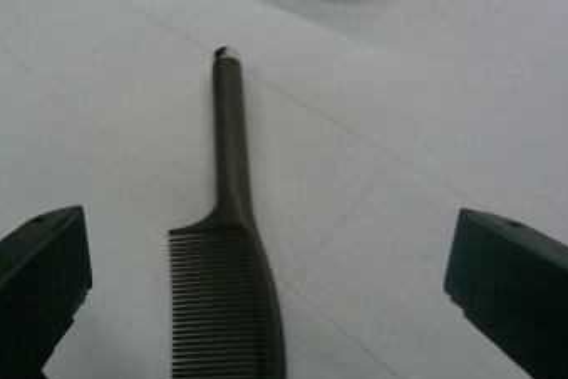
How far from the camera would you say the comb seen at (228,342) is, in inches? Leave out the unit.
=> 6.5
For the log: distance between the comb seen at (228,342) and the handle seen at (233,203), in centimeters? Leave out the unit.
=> 6.7
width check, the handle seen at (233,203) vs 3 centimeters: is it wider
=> No.
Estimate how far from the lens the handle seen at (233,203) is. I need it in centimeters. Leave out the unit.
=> 18.6
